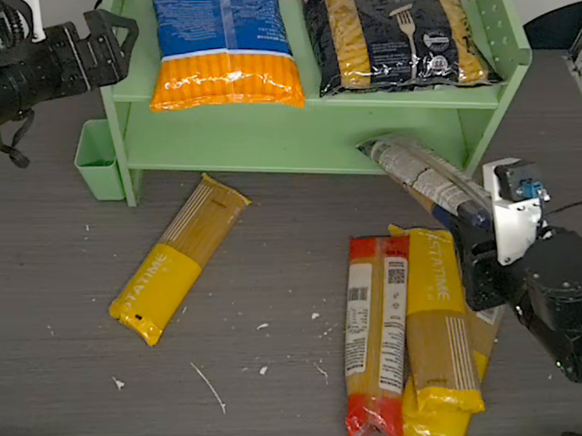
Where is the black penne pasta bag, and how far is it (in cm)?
(378, 24), 80.9 cm
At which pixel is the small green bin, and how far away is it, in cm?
(102, 169), 95.2 cm
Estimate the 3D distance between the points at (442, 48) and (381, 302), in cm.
35.4
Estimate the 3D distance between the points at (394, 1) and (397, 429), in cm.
53.0
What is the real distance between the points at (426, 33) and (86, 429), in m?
0.652
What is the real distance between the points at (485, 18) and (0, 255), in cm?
78.4
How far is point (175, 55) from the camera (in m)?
0.782
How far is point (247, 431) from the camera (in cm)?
81.2
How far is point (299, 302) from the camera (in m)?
0.919
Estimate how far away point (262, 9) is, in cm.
82.1
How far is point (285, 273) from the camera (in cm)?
93.8
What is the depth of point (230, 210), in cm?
99.5
